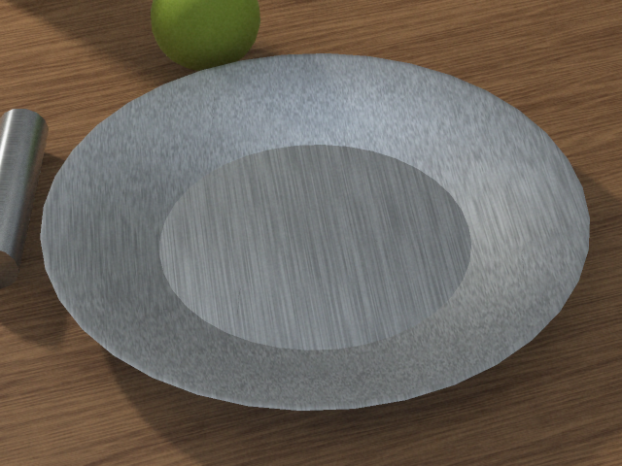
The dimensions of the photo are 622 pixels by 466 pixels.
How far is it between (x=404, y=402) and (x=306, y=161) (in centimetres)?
17.6

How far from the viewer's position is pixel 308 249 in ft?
3.01

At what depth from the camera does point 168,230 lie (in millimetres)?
929

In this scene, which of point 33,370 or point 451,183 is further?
point 451,183

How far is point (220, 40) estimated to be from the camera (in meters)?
1.00

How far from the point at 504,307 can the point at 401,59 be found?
0.22m

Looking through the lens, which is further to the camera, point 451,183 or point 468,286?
point 451,183

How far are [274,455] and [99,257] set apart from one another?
0.478 feet

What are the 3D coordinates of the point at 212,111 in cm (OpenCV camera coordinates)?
(-5.2, -6.4, 98.6)

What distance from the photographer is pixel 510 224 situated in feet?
3.02

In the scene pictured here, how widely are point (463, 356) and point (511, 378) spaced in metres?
0.03

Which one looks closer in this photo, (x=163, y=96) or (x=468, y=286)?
(x=468, y=286)

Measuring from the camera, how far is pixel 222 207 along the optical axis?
0.94m

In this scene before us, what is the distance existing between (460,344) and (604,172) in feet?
0.54

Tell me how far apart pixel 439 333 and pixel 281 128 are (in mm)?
175

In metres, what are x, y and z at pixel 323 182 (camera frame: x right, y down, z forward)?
(0.006, -0.026, 0.957)

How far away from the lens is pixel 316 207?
0.94 meters

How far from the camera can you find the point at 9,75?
103.8 centimetres

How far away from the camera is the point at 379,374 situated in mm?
838

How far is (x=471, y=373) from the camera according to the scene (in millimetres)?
825

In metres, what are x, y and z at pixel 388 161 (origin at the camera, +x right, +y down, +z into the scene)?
(0.040, -0.037, 0.969)
